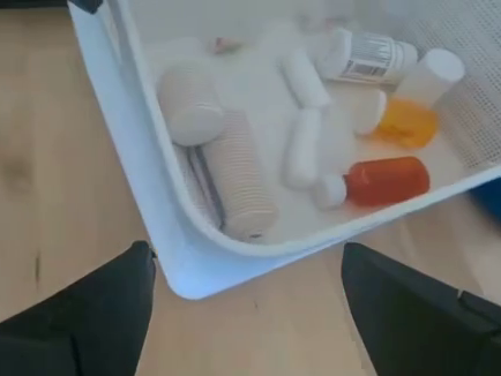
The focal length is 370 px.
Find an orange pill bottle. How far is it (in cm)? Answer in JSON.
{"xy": [406, 119], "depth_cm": 37.5}
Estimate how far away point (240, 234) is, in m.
0.30
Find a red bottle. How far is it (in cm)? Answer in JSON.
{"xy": [387, 180], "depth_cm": 34.0}
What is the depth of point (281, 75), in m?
0.40
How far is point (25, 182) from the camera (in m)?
0.31
